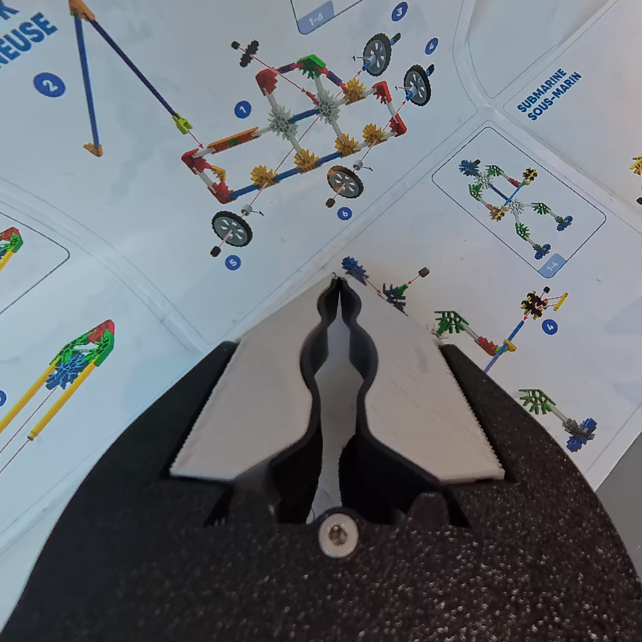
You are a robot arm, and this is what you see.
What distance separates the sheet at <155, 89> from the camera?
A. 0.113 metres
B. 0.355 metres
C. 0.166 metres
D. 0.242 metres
A.
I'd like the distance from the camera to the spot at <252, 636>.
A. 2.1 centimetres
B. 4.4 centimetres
B.
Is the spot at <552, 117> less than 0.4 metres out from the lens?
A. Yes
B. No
A.
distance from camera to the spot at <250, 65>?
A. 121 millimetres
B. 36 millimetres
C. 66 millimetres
A.
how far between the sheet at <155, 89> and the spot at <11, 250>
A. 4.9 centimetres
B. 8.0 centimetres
B.
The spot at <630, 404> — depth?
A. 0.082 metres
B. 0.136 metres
B.
